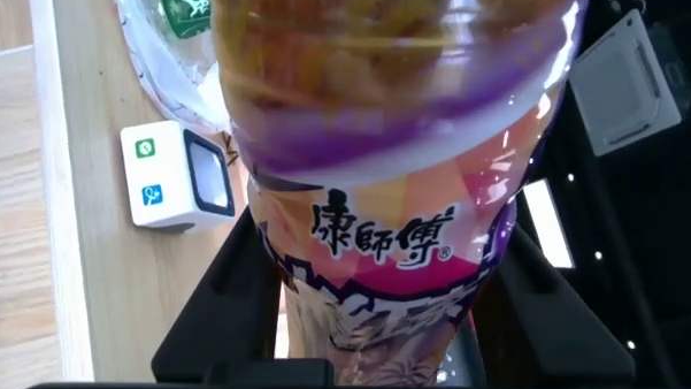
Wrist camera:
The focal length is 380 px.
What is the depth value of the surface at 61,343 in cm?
25.3 centimeters.

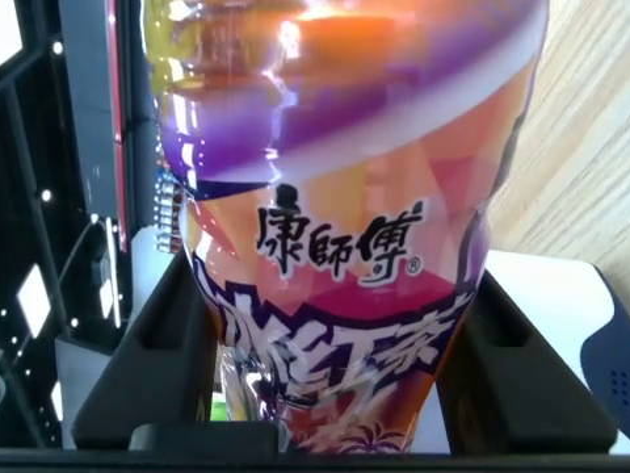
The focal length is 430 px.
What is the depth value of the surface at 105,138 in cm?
234.1 centimeters.

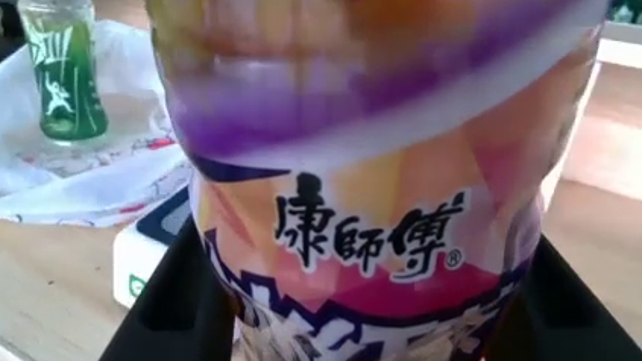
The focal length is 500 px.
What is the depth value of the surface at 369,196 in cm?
6.2 centimeters.

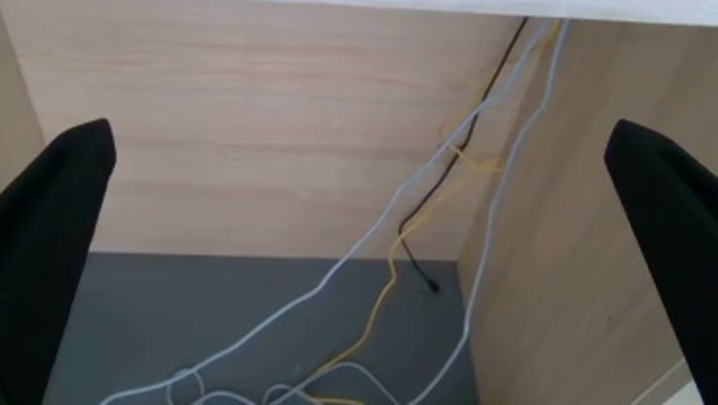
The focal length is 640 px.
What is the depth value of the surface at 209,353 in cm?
111.5 centimeters.

